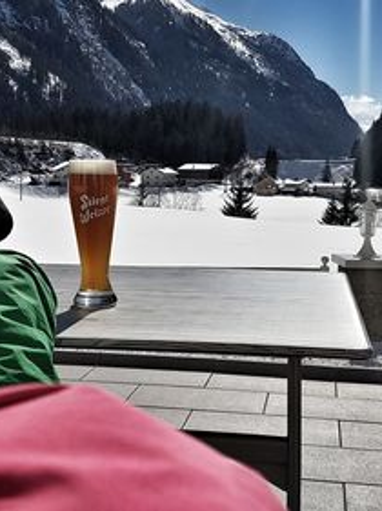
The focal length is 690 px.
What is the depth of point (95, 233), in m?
1.498
